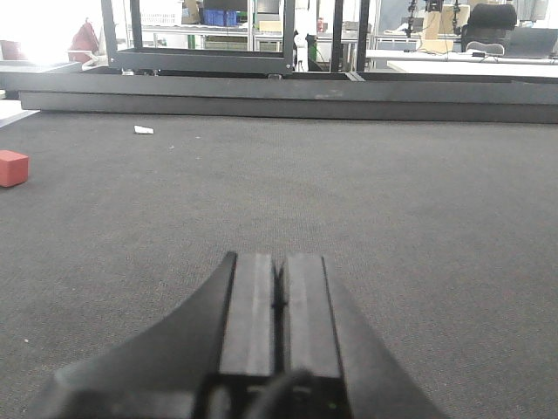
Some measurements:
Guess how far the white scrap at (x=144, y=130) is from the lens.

78.5 centimeters from the camera.

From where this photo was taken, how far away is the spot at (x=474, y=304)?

Depth: 34.1 centimeters.

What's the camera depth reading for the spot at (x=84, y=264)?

About 37.7 centimeters.

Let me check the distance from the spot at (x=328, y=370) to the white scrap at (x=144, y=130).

It comes to 76.1 centimeters.

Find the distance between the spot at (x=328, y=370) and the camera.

It's about 7.6 centimeters away.

